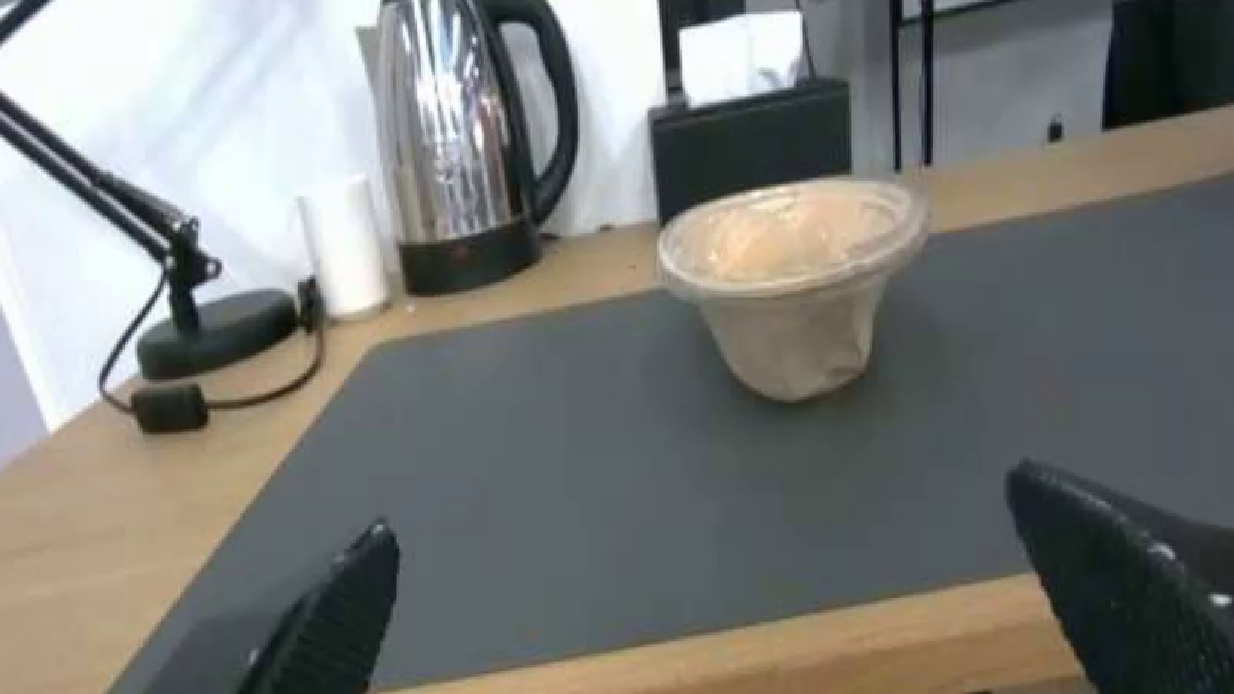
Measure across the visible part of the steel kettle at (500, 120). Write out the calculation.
Physical size ≈ 19.8 cm
Endpoints: (379, 133), (576, 113)
Size in the image = √((576 - 379)² + (133 - 113)²) = 198 px
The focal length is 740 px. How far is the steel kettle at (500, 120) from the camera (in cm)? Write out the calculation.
Depth = focal length · physical size / size in the image = 740 · 19.8 / 198 = 74.0 cm
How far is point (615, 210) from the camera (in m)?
0.871
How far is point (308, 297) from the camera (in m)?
0.755
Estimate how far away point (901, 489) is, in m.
0.324
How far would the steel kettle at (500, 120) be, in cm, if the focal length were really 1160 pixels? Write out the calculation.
Depth = focal length · physical size / size in the image = 1160 · 19.8 / 198 = 116.0 cm
